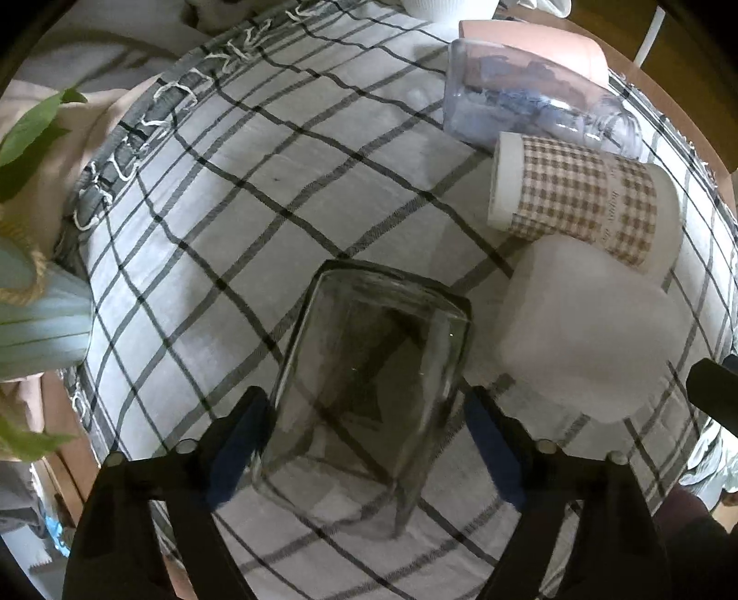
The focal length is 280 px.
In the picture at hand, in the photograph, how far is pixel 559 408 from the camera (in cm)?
11.9

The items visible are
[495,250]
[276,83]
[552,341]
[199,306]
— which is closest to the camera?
[552,341]

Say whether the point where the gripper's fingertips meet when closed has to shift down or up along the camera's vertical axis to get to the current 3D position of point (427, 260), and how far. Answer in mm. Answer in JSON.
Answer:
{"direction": "up", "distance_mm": 61}

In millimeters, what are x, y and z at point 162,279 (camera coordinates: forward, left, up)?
(168, 150, 24)

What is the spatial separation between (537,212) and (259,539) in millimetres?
238

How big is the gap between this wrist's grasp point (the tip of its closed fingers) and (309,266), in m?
0.070

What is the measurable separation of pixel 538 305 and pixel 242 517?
0.648 feet

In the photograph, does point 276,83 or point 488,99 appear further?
point 276,83

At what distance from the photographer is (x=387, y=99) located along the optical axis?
162 millimetres

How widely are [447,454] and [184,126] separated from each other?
35.2 centimetres

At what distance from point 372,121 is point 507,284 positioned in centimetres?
13.6

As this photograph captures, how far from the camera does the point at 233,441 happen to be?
0.076m

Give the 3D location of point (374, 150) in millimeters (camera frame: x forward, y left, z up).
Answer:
(156, -6, 101)

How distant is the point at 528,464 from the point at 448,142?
17.3cm

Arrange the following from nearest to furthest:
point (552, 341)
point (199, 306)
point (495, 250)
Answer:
point (552, 341) → point (495, 250) → point (199, 306)

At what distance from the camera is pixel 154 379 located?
0.158 m

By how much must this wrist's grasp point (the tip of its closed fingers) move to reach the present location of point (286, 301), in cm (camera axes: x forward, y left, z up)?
(1.9, 4.3, 4.1)

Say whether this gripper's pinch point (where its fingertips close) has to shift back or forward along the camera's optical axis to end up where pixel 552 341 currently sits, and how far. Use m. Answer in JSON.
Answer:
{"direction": "back", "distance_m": 0.053}

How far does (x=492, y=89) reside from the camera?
0.134 m

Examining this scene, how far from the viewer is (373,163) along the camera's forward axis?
6.08 inches

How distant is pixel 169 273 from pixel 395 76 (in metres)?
0.229

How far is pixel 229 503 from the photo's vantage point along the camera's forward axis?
0.137 meters

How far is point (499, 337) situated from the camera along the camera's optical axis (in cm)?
10.0

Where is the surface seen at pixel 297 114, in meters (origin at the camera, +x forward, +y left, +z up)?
(0.171, 0.052, 0.149)

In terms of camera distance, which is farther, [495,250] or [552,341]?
[495,250]

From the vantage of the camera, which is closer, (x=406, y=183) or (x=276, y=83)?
(x=406, y=183)

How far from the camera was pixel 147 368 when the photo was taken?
0.160 metres
